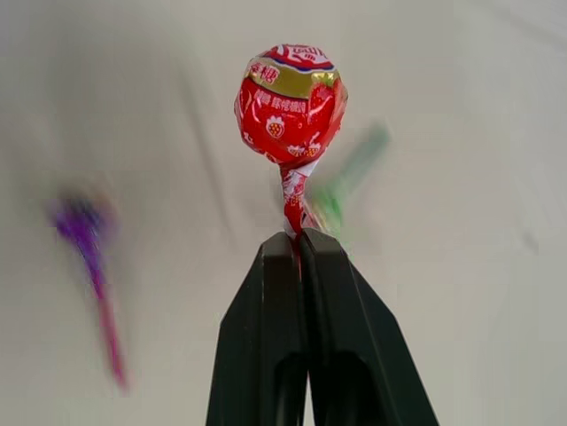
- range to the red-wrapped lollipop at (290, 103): 8.3 centimetres
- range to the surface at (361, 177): 20.0 centimetres
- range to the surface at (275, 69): 8.5 centimetres
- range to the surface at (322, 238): 9.0 centimetres
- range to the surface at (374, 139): 20.8 centimetres
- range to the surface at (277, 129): 8.5 centimetres
